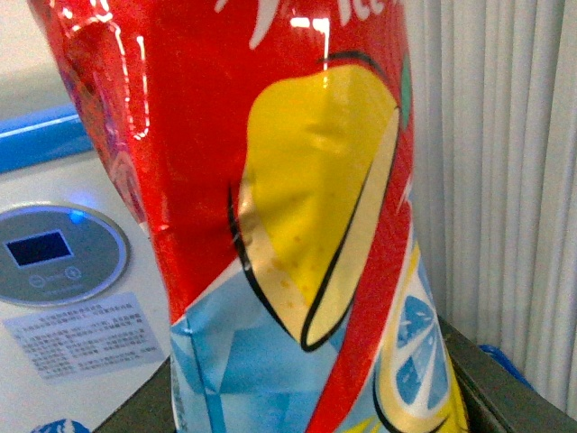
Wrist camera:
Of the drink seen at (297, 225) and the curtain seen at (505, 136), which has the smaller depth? the drink
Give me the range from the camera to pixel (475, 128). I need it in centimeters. roughly 51.2 centimeters
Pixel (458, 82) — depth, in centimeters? roughly 51.0 centimeters
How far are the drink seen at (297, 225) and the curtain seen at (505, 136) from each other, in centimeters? roughly 50.6 centimeters
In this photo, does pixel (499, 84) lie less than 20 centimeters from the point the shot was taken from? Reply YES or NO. NO
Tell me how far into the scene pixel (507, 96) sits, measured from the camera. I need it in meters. roughly 0.445 meters
